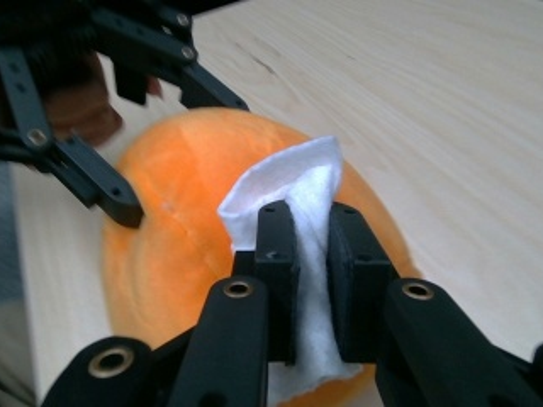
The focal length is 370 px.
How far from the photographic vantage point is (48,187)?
0.301m

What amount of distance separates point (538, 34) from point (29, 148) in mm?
468

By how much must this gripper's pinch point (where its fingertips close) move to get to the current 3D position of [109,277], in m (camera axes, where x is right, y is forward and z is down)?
(-0.062, 0.009, 0.018)

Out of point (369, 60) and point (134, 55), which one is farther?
point (369, 60)

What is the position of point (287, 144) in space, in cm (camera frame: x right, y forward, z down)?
(0.6, 13.4, -2.1)

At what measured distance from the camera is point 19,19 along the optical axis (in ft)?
0.476

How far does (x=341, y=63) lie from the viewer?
0.383 m

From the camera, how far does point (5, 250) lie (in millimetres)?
1133

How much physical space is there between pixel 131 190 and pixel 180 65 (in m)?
0.083

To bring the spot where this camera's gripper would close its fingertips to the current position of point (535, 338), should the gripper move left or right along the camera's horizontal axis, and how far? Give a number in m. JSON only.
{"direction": "right", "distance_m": 0.126}

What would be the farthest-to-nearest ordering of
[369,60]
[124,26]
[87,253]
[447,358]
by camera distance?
[369,60] > [87,253] > [124,26] > [447,358]

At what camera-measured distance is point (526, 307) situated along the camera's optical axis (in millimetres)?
197

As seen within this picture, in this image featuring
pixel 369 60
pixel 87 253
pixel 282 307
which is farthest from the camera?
pixel 369 60

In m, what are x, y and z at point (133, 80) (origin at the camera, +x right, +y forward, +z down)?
(-0.075, 0.199, -0.067)

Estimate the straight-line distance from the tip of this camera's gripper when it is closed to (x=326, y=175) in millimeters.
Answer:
19

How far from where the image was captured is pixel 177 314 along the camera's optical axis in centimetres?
9.6

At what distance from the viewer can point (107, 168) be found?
0.138 meters

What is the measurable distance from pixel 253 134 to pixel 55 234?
205mm

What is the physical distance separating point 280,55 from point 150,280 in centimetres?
36.2

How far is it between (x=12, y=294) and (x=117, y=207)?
1149 millimetres

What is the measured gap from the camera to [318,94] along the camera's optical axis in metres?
0.350

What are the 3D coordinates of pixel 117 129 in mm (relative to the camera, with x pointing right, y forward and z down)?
(-95, 226, -46)

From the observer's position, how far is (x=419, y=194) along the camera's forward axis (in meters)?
0.257

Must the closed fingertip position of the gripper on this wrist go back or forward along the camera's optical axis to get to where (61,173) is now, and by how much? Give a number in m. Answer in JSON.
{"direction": "forward", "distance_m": 0.023}

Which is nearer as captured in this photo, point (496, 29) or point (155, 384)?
point (155, 384)

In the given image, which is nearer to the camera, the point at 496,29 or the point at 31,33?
the point at 31,33

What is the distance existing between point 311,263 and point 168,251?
0.040 meters
